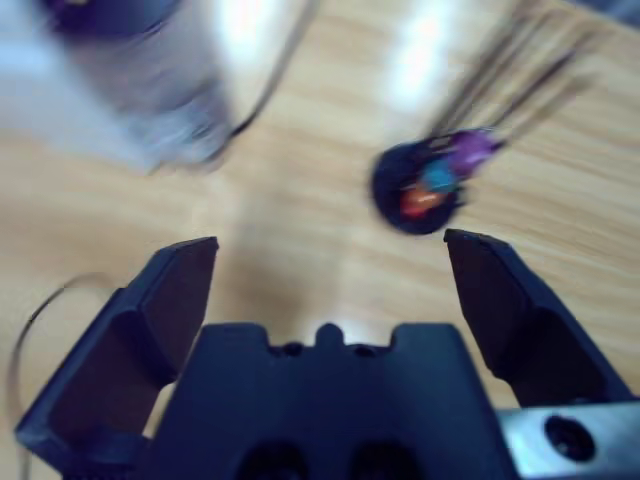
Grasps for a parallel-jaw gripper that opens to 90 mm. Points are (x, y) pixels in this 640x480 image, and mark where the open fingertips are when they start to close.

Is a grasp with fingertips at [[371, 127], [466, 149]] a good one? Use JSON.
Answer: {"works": false, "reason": "finger_hits_object"}

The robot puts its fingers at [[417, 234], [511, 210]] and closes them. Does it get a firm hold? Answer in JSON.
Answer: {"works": false, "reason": "misses"}

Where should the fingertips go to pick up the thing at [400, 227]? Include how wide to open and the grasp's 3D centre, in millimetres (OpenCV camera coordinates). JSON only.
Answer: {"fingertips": [[436, 132], [487, 176]], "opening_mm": 57, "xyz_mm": [113, -85, 252]}

